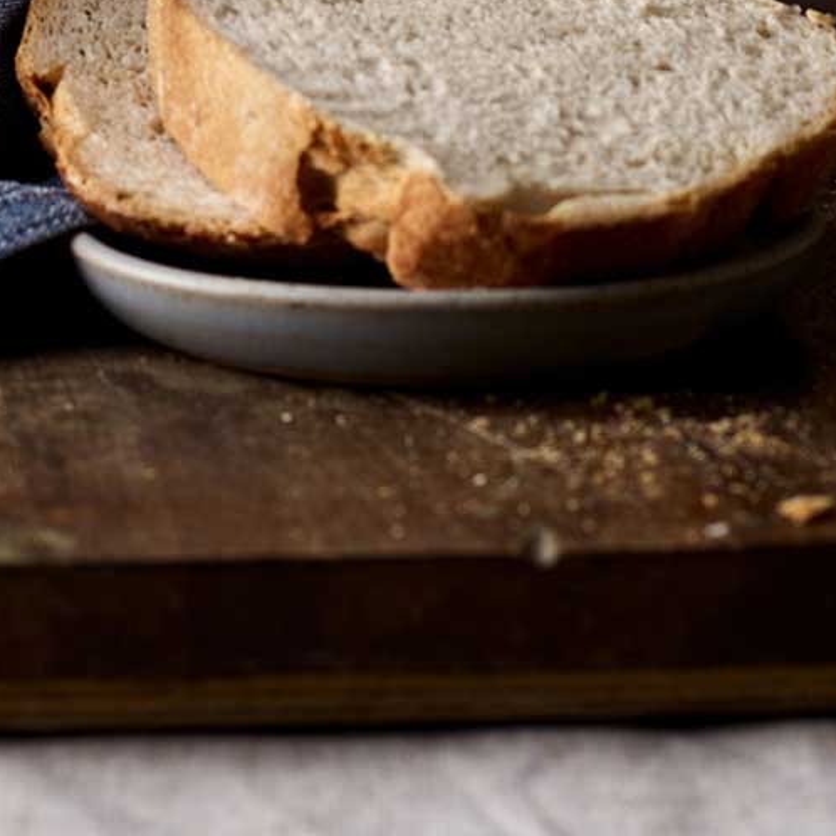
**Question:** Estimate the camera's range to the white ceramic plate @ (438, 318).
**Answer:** From where the picture was taken, the white ceramic plate @ (438, 318) is about 30.5 in away.

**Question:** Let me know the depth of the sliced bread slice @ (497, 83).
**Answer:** From where the picture was taken, the sliced bread slice @ (497, 83) is about 32.2 in away.

